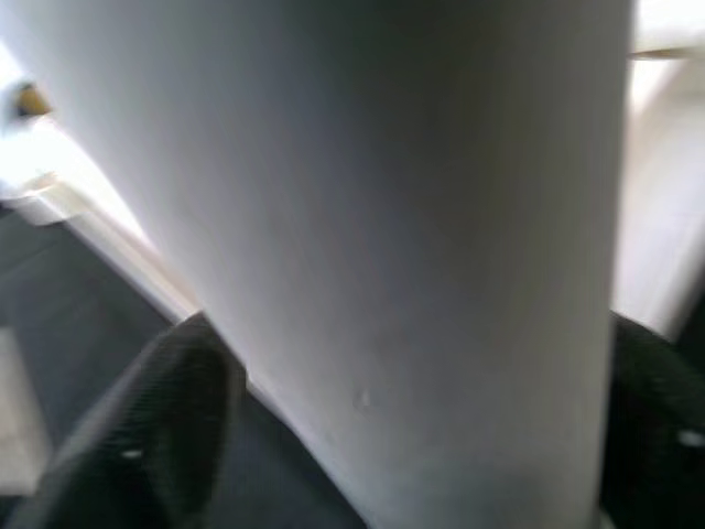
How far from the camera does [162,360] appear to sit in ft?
0.225

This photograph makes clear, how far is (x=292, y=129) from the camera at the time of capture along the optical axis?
4.3 centimetres

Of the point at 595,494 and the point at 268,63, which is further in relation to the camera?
the point at 595,494

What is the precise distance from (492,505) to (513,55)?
5.8cm

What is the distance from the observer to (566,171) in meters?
0.047

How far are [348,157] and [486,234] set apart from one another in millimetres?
17

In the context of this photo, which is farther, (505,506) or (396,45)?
(505,506)

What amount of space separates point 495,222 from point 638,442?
42 mm

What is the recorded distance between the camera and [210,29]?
0.040 m

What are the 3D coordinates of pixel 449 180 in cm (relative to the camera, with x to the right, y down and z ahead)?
(1.0, -0.8, 4.5)

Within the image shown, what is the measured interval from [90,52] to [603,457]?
0.274 ft

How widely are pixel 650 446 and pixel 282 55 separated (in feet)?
0.223

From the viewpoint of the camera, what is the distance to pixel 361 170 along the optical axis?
0.144 ft

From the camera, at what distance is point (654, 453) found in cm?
6.0

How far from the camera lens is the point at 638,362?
6.5cm

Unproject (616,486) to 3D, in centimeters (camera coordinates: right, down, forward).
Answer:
(3.9, 3.4, 6.6)

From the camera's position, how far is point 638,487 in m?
0.063

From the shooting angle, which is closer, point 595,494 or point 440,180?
point 440,180

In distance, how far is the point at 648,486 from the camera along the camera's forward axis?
6.2cm

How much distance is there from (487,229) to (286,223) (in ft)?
0.071

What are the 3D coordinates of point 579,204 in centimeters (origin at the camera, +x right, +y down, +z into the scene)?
(2.5, -0.6, 4.9)
